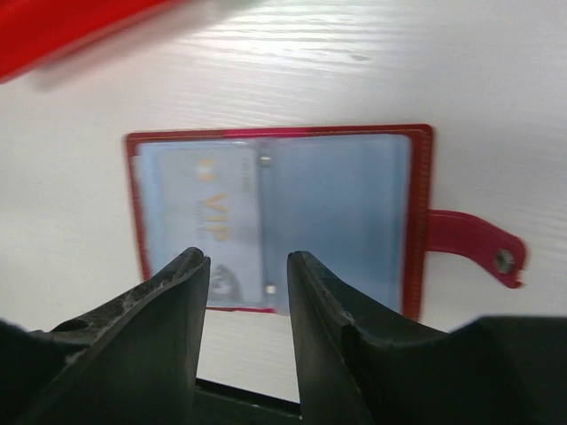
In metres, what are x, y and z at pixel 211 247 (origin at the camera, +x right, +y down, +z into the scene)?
(-0.041, 0.020, 0.211)

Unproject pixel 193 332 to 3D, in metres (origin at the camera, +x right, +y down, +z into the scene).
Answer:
(-0.027, 0.036, 0.113)

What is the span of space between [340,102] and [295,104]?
0.022 metres

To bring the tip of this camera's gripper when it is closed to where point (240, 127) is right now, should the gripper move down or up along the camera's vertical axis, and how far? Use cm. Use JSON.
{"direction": "up", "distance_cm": 6.1}

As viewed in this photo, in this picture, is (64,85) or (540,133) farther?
(64,85)

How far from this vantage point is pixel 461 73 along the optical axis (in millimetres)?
174

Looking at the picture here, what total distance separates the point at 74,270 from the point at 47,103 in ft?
0.348

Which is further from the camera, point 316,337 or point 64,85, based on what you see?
point 64,85

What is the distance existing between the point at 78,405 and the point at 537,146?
0.198m

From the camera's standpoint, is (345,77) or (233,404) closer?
(345,77)

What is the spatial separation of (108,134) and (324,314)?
0.585ft

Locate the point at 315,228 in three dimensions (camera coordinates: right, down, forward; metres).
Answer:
(0.016, 0.008, 0.199)

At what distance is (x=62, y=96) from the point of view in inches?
8.12

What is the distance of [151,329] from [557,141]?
0.611 ft

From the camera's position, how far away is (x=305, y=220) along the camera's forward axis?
0.650ft

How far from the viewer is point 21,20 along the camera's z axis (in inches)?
6.05

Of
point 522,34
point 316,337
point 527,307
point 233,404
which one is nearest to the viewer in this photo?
point 316,337

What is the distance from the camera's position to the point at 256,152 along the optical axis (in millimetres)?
195

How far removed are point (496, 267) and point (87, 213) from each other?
0.748 feet

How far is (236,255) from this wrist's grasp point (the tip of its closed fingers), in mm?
63

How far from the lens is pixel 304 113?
0.620ft

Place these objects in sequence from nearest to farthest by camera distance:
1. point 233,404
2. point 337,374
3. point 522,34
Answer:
point 337,374 < point 522,34 < point 233,404

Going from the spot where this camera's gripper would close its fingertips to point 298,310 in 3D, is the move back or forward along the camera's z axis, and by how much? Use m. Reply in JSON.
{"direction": "back", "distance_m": 0.033}

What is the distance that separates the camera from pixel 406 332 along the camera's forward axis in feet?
0.238

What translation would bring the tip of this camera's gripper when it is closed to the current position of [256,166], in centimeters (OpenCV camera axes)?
(0.0, -4.1, 4.7)

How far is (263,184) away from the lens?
0.197 meters

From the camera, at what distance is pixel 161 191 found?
0.212 metres
